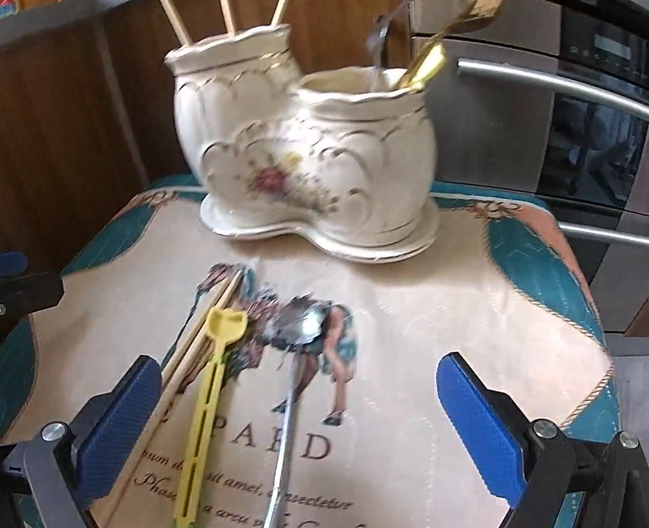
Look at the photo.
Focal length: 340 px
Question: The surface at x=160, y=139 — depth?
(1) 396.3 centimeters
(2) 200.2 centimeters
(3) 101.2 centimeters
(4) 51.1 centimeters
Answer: 4

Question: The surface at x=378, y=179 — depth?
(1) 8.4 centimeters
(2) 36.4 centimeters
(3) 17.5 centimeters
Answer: 3

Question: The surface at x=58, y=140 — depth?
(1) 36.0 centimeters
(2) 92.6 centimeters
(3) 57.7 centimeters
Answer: 1

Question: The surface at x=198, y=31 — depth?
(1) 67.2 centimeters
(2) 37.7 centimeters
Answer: 2

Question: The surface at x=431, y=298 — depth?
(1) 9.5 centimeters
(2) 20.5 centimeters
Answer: 2

